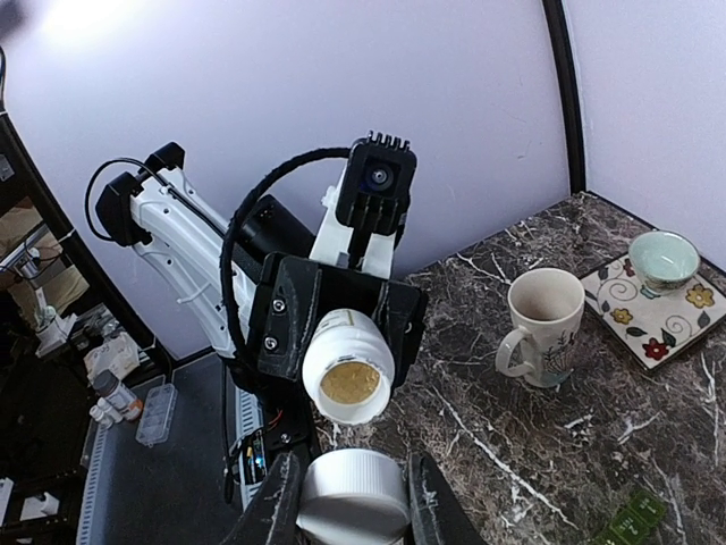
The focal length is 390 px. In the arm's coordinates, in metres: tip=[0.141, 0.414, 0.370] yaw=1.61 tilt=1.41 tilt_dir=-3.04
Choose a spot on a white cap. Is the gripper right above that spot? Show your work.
White cap: at (354, 500)
Where the gripper would land: (354, 470)
Offset right in the picture ≈ 0.003 m
Offset up in the picture ≈ -0.013 m
Picture right, in the arm's axes = (cos(yaw), sin(yaw)) = (cos(1.61), sin(1.61)) = (-0.039, 0.999)
Picture up, in the arm's axes = (-sin(yaw), cos(yaw)) = (-0.999, -0.039)
Move = offset right · picture right + offset up · picture up = 0.003 · (-0.039, 0.999) + (-0.013) · (-0.999, -0.039) = (0.013, 0.004) m
Target = tip + move = (0.141, 0.414) + (0.013, 0.004) = (0.154, 0.418) m
Length of the move = √(0.013² + 0.004²) = 0.014 m
Lined up (within 0.02 m)? 0.014 < 0.02, so yes
